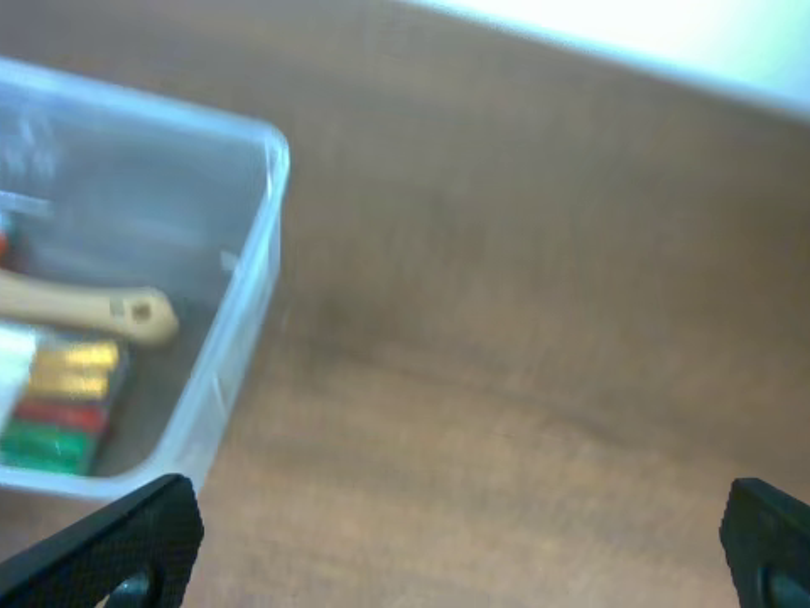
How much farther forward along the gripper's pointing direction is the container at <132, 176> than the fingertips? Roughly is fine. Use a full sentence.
The forward offset of the container at <132, 176> from the gripper's fingertips along the gripper's axis is 25 centimetres.
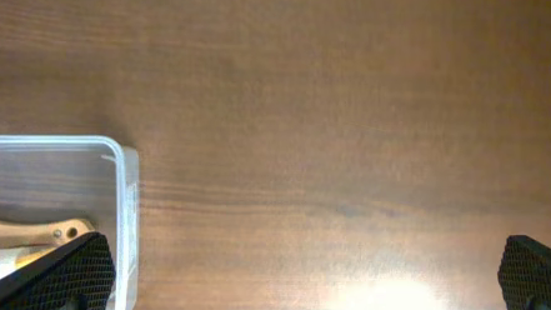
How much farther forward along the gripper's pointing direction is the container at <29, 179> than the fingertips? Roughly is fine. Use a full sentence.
The forward offset of the container at <29, 179> from the gripper's fingertips along the gripper's axis is 26 centimetres.
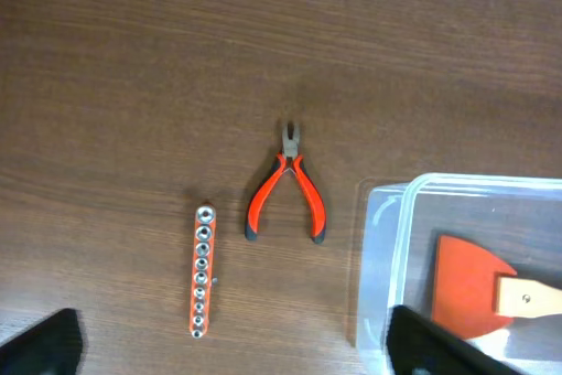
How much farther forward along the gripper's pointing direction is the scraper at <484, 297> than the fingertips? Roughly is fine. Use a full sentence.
The forward offset of the scraper at <484, 297> from the gripper's fingertips along the gripper's axis is 18 centimetres.
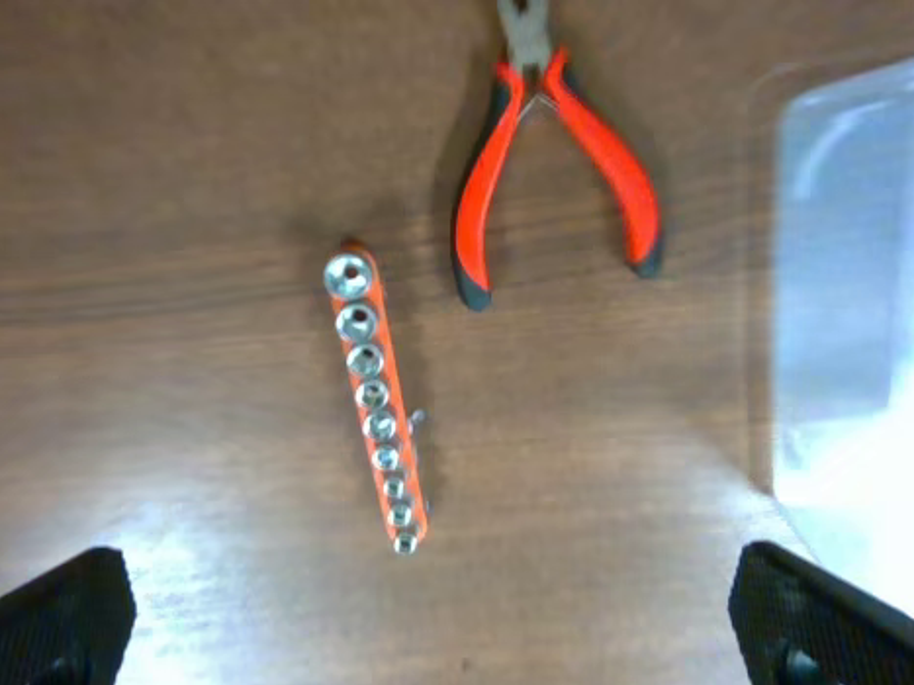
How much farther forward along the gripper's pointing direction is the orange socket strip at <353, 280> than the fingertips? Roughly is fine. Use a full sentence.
The forward offset of the orange socket strip at <353, 280> from the gripper's fingertips along the gripper's axis is 14 centimetres.
